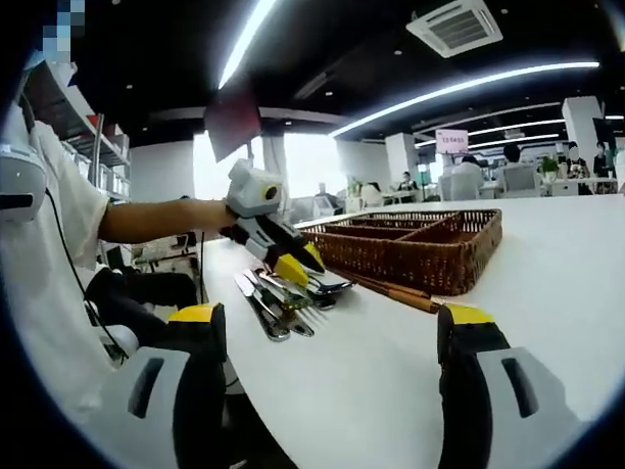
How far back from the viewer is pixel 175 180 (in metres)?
3.618

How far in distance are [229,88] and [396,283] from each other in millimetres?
1150

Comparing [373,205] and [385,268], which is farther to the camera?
[373,205]

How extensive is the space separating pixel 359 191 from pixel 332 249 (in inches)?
159.35

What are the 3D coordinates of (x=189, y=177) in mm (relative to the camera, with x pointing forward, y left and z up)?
(3770, 2523, 1088)

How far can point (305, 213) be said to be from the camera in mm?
3864

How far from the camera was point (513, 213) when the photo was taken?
1.417 ft

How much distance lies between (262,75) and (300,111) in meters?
1.353

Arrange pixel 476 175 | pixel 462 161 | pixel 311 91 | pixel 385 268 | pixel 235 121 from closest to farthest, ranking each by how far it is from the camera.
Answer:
pixel 385 268 < pixel 235 121 < pixel 476 175 < pixel 462 161 < pixel 311 91

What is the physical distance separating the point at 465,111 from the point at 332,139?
348.1 centimetres

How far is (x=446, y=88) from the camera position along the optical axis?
99.37 inches

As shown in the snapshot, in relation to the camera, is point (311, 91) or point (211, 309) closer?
point (211, 309)

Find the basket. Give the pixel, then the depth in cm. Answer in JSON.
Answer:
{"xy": [418, 247], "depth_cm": 20.5}

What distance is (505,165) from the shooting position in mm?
1537

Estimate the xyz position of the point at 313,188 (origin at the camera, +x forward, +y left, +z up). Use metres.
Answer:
(5.012, -0.009, 1.082)

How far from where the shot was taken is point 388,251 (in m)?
0.241

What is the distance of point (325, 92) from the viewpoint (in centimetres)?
339.7

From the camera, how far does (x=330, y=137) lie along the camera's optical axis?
5267mm
